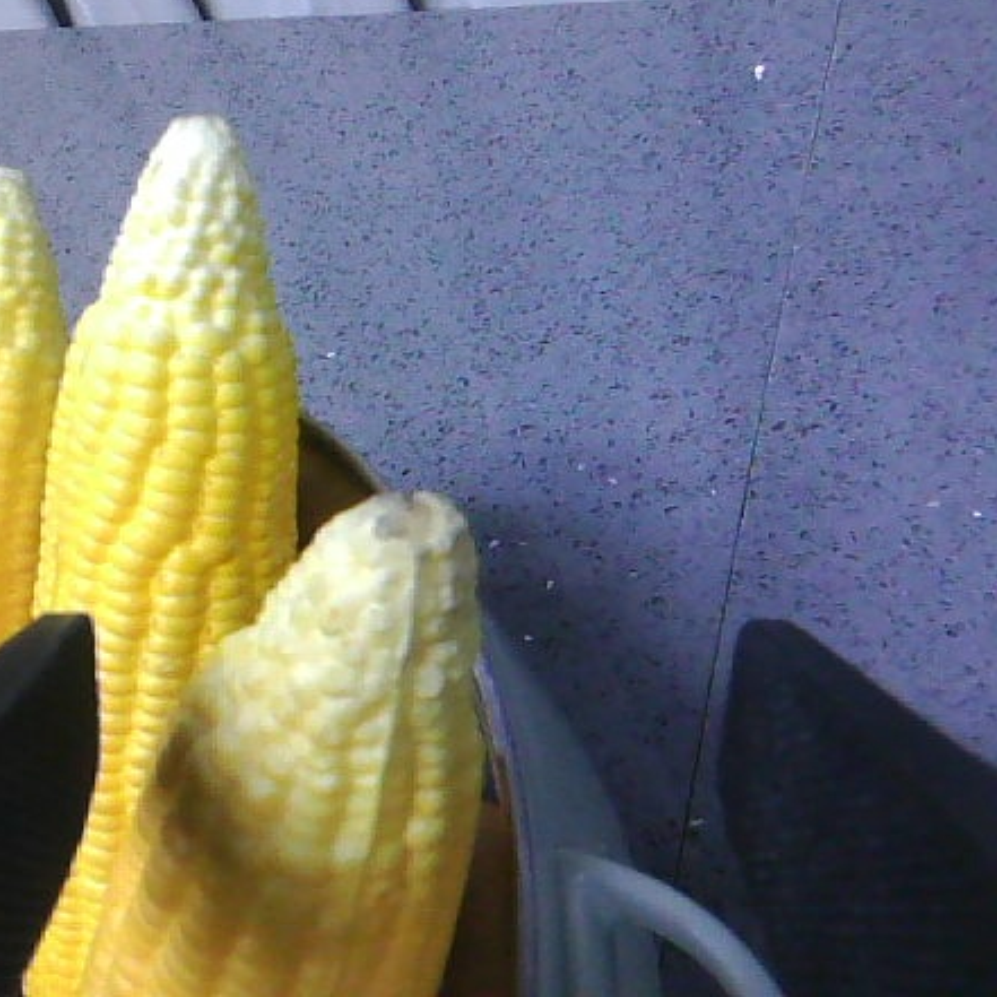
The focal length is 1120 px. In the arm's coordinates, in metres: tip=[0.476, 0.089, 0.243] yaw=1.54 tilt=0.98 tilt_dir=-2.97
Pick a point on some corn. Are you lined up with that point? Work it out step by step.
Corn: at (292, 867)
Where the gripper would land, going straight down: (421, 699)
Error right in the picture ≈ -0.020 m
Error up in the picture ≈ -0.014 m
Picture right, in the arm's axes = (cos(yaw), sin(yaw)) = (cos(1.54), sin(1.54)) = (0.031, 1.000)
Picture up, in the arm's axes = (-sin(yaw), cos(yaw)) = (-1.000, 0.031)
Move = error right × picture right + error up × picture up = -0.020 × (0.031, 1.000) + (-0.014) × (-1.000, 0.031) = (0.013, -0.020) m
New position = tip + move = (0.476, 0.089) + (0.013, -0.020) = (0.489, 0.069) m
Length of the move = √(0.013² + (-0.020)²) = 0.024 m
Lined up (within 0.02 m)? 0.024 ≥ 0.02, so no
